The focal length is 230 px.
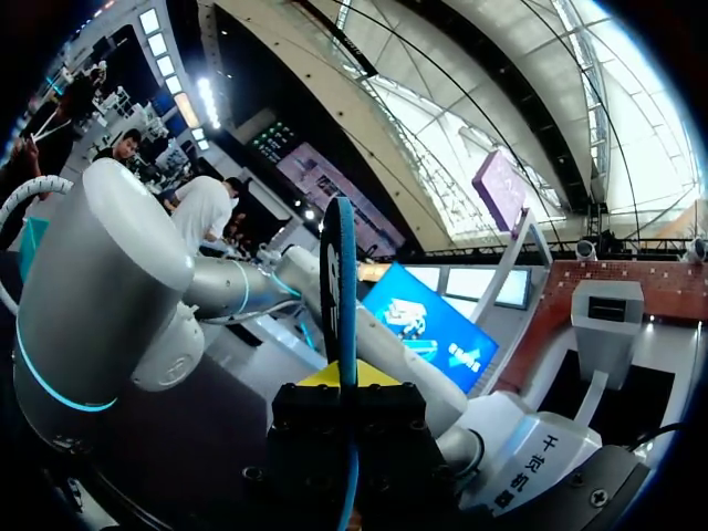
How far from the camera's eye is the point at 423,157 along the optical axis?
469.0 cm

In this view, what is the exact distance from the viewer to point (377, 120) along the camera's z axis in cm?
471.0

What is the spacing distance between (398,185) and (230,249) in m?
4.233

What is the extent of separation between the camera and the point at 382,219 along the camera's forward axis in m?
6.428

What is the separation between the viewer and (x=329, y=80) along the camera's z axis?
3.956 meters

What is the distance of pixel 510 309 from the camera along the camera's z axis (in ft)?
7.860

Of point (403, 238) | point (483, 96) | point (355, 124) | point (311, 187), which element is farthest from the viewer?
point (403, 238)

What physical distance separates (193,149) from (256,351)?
5200mm

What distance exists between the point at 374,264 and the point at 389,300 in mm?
4701

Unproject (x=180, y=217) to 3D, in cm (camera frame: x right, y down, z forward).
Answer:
(-121.1, -37.9, 130.5)

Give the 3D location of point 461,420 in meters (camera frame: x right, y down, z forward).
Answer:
(0.273, 0.373, 0.447)

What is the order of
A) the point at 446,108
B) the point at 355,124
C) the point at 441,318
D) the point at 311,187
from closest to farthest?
the point at 441,318 < the point at 446,108 < the point at 355,124 < the point at 311,187

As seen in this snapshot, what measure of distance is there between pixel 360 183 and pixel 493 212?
193.14 inches

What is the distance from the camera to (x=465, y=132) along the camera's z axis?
3.485 metres

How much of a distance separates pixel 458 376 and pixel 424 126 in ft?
15.407

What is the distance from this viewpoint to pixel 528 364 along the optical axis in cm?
164.0

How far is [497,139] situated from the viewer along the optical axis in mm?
3073

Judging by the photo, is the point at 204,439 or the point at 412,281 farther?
the point at 412,281

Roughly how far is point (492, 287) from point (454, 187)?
3553 millimetres

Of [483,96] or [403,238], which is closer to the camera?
[483,96]

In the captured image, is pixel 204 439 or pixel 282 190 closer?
pixel 204 439

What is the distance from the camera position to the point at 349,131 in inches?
188.86

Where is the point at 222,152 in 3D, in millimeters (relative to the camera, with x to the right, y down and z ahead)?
(-3481, -3209, 5038)
